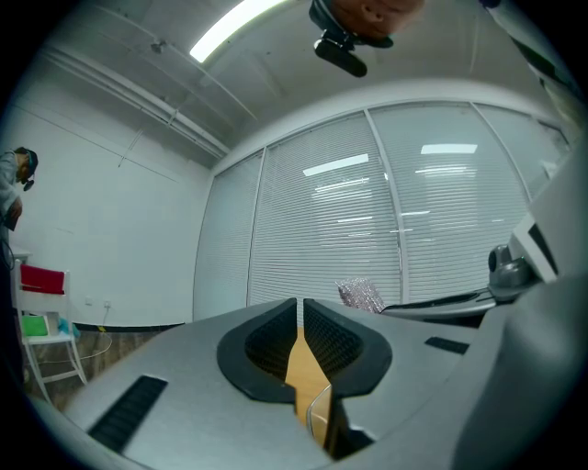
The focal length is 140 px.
1. Depth to the point at <398, 296>, please. I need it in mm.
567 mm
2. Depth to the point at <336, 115>, please. I need it in mm.
972 mm
3. Depth to the point at <383, 128>, please. I need it in mm.
775 mm
4. Depth to the point at <366, 198>, please. I need it in mm.
759 mm
